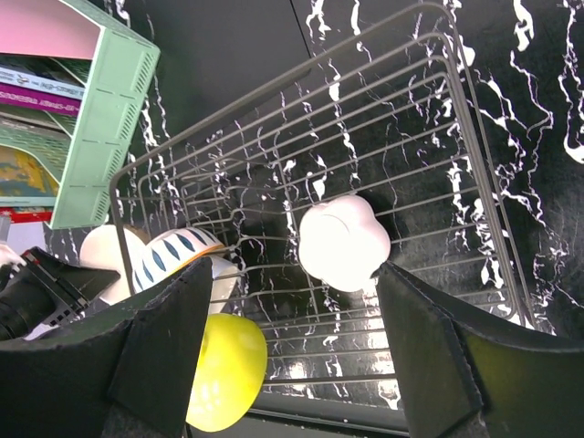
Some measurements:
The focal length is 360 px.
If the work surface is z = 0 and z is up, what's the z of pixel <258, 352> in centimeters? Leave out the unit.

11.1

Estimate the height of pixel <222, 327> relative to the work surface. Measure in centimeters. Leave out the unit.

12.6

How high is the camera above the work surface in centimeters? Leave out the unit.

36.8

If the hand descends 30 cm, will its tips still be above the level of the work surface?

nope

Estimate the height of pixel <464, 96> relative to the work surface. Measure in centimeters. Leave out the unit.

0.0

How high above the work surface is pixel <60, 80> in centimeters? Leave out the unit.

10.4

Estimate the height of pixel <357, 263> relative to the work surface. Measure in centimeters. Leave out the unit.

5.8

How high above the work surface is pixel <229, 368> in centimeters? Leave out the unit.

14.1

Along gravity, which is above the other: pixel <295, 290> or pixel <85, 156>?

pixel <85, 156>

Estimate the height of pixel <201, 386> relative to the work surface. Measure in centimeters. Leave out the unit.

16.0

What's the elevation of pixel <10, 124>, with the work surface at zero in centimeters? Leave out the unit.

14.8

